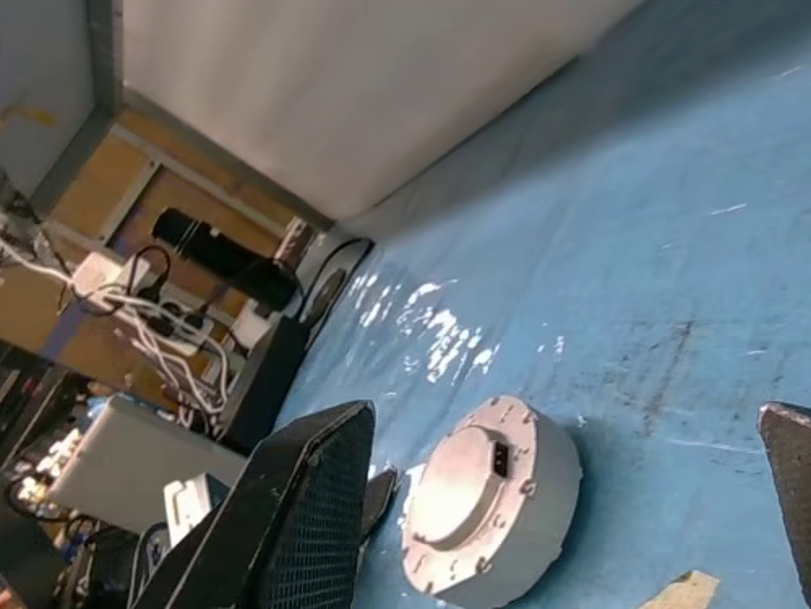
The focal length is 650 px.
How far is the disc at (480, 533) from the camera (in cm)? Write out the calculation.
Physical size: about 8.8 cm
Edge pixels: (455, 604), (527, 405)
Apparent size = sqrt((527 - 455)^2 + (604 - 405)^2) = 212 px
Distance from the camera = focal length * physical size / apparent size = 650 * 8.8 / 212 = 27.0 cm
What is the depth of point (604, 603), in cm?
23.5
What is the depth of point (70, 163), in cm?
92.8
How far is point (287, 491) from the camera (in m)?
0.07
